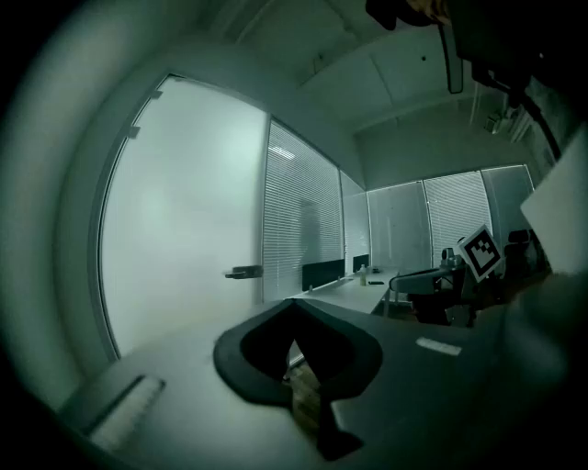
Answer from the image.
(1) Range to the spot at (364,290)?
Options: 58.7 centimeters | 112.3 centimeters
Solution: 112.3 centimeters
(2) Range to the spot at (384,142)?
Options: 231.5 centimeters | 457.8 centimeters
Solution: 231.5 centimeters
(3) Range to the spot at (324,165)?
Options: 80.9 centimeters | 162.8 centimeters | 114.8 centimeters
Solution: 162.8 centimeters
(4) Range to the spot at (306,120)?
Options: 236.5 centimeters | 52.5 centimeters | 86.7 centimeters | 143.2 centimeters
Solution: 143.2 centimeters
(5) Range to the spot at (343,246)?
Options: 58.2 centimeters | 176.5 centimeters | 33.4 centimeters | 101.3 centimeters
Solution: 176.5 centimeters
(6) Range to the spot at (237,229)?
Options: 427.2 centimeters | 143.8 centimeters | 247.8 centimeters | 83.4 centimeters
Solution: 83.4 centimeters
